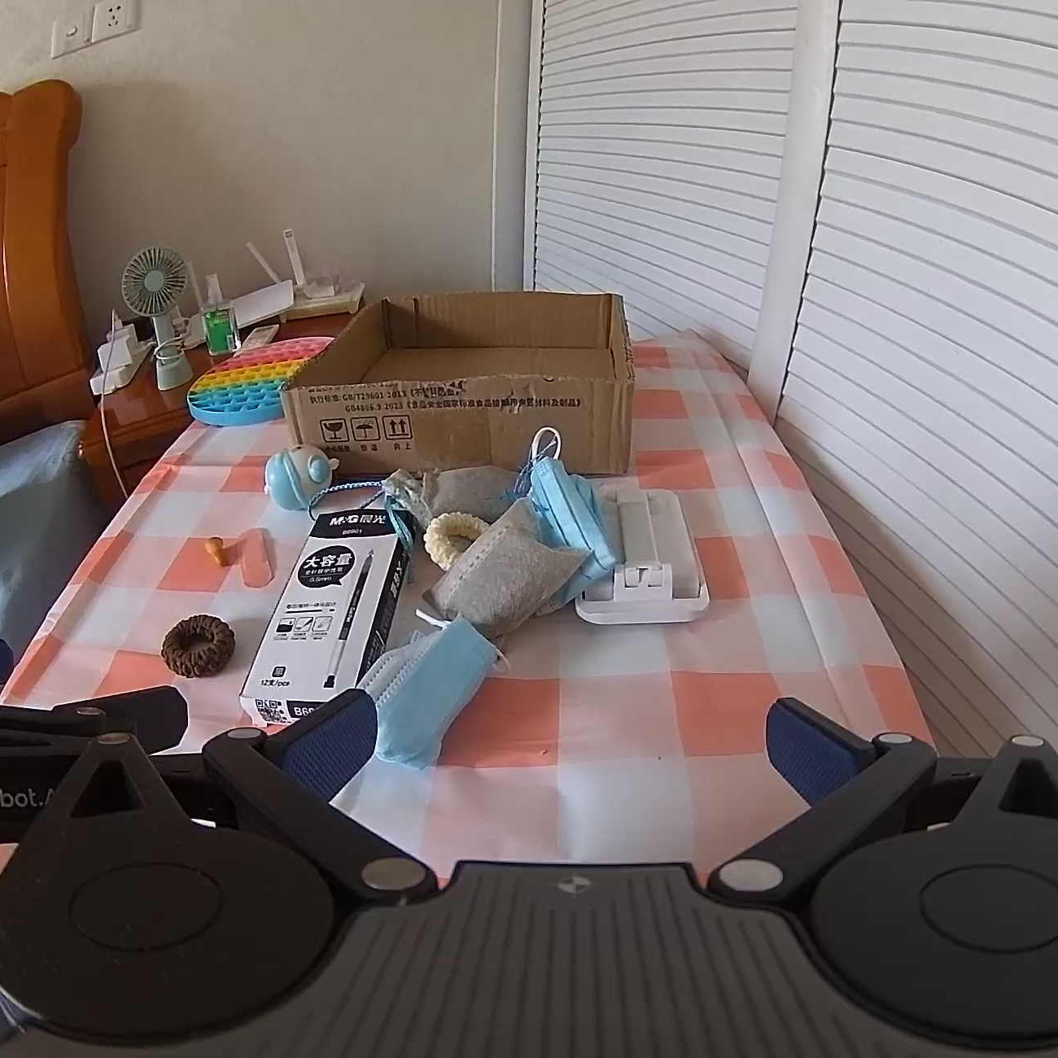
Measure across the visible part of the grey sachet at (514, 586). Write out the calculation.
True size ≈ 5.2 cm
Endpoints: (469, 547), (541, 609)
Size in pixels = √((541 - 469)² + (609 - 547)²) = 95 px
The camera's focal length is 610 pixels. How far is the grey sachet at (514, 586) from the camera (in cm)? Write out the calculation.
Distance from the camera = focal length · true size / size in pixels = 610 · 5.2 / 95 = 33.4 cm
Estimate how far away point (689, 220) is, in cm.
65.2
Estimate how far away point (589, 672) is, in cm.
30.5
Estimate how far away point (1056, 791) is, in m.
0.06
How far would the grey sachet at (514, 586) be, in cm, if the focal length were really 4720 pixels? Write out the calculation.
Distance from the camera = focal length · true size / size in pixels = 4720 · 5.2 / 95 = 258.4 cm
